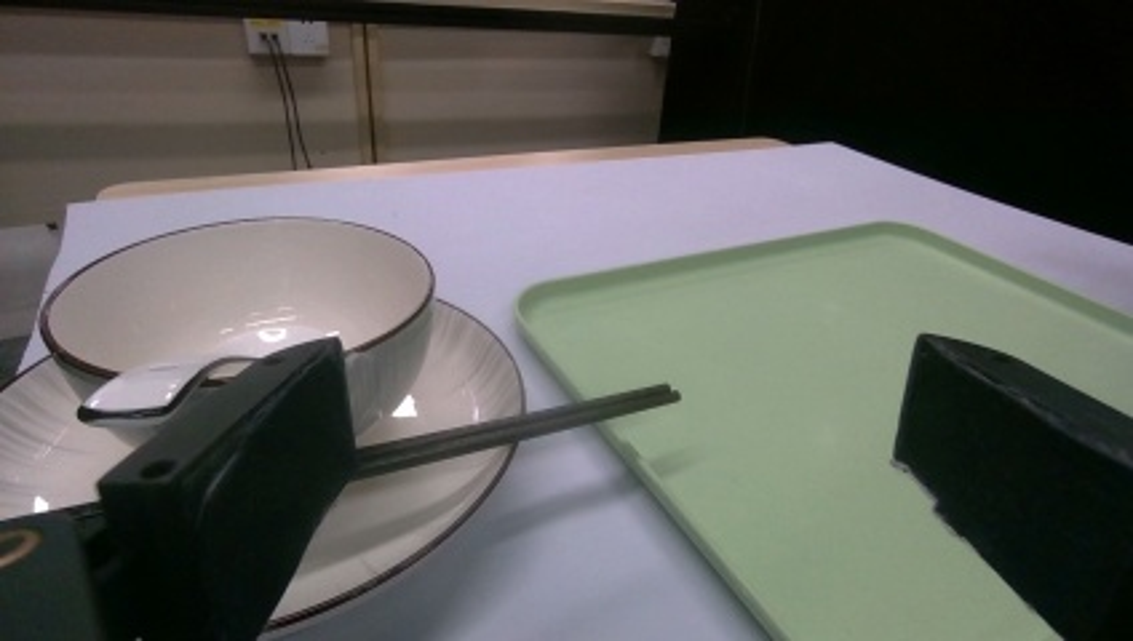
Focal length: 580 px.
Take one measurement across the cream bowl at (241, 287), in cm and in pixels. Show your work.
Physical span ≈ 11.7 cm
Opposite edges: (82, 272), (425, 342)
Span in pixels = √((425 − 82)² + (342 − 272)²) = 350 px
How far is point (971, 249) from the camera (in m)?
0.448
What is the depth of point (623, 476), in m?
0.235
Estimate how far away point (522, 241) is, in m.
0.410
